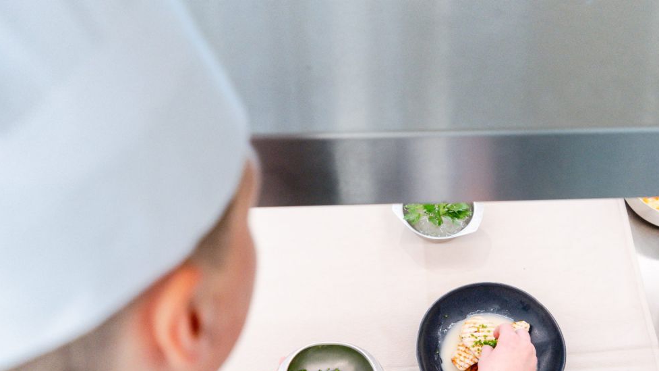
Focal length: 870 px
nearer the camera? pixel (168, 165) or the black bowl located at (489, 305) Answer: pixel (168, 165)
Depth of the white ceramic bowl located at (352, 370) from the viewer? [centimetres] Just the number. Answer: 122.4
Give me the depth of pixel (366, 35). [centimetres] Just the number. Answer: 64.3
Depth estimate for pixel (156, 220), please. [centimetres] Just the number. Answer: 59.8
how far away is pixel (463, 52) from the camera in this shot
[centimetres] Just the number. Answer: 64.0
